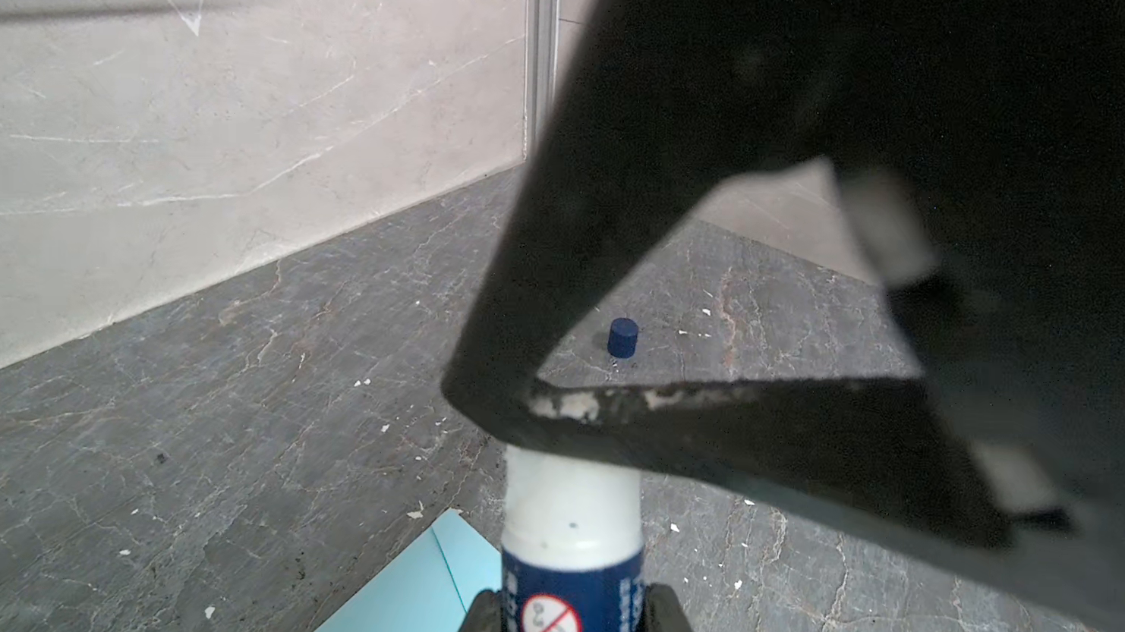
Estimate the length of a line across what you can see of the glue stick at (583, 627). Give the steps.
Physical size ≈ 2.1 cm
Edge pixels: (503, 629), (635, 627)
Size in pixels = √((635 - 503)² + (629 - 627)²) = 132 px
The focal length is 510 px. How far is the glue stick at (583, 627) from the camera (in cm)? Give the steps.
Depth = focal length · physical size / size in pixels = 510 · 2.1 / 132 = 8.1 cm
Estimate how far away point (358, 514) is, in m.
0.321
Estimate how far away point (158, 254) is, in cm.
47.1
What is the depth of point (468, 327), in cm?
6.3
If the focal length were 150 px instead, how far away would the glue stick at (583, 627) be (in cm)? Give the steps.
Depth = focal length · physical size / size in pixels = 150 · 2.1 / 132 = 2.4 cm
